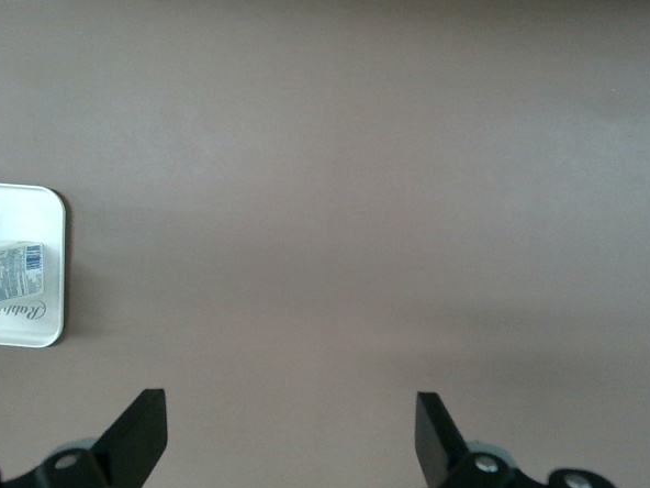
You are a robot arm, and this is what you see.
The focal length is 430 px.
<question>How far off is the spot at [2, 245] from whoever took this picture? Report lengths in cm. Digits only.</question>
<answer>50.9</answer>
<question>How far off is the milk at [3, 269] from whoever took this picture? Report lengths in cm. Digits only.</question>
<answer>50.9</answer>
<question>How far off is the spot at [356, 0] from whoever took this picture? Report lengths in cm. Digits only.</question>
<answer>53.8</answer>
